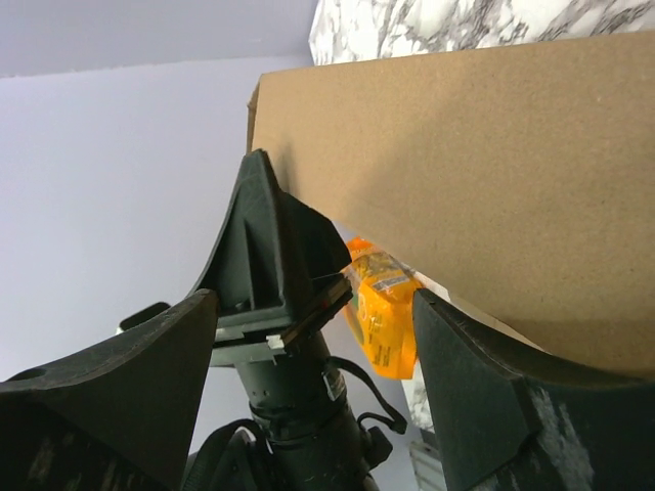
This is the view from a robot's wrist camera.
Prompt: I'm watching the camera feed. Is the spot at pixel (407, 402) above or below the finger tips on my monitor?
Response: Below.

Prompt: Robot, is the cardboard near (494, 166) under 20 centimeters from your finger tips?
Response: Yes.

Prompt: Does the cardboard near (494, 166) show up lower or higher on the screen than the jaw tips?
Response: Higher.

